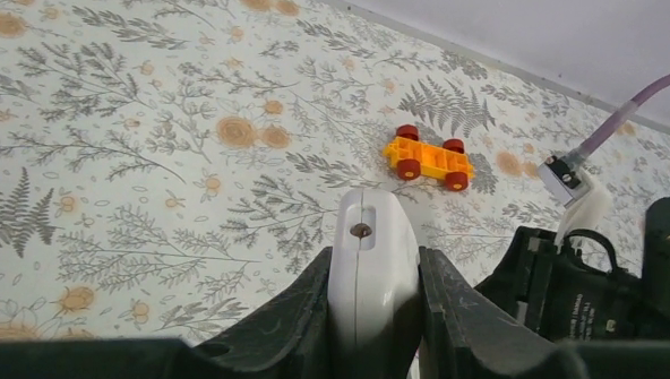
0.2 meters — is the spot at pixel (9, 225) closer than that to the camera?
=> Nope
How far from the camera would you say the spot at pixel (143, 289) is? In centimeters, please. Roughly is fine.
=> ~41 centimeters
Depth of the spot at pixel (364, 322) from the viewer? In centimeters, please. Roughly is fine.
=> ~10 centimeters
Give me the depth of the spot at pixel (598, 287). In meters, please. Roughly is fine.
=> ~0.29 meters
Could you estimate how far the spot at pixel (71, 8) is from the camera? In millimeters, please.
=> ~516 millimeters
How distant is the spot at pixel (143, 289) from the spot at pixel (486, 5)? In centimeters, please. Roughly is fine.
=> ~57 centimeters
